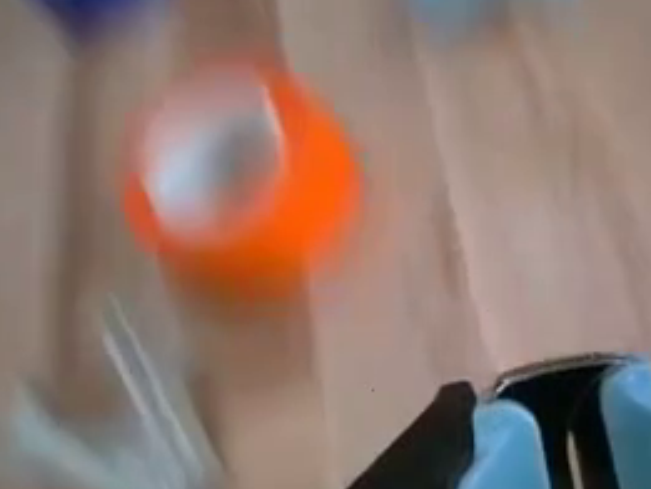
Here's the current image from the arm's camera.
Query: how far away is the spot at pixel 452,350 from the camera in this shot
Result: Around 19.9 cm.
Query: What's the range from the camera to the spot at pixel 385,1?
Result: Around 26.9 cm.
Query: How far is the spot at pixel 273,228 from me, looking through this camera?
Result: Around 21.8 cm.
Query: distance from camera to the spot at pixel 190,158?
Result: Around 24.8 cm.
Query: Please determine whether the spot at pixel 73,487 is closer to the camera than the spot at pixel 402,387.
Result: No.
Query: At what distance from the camera does the spot at pixel 23,106 appear?
Result: Around 33.7 cm.
Query: Using depth, how far is the spot at pixel 385,1 from the spot at pixel 23,106?
Result: Around 15.0 cm.
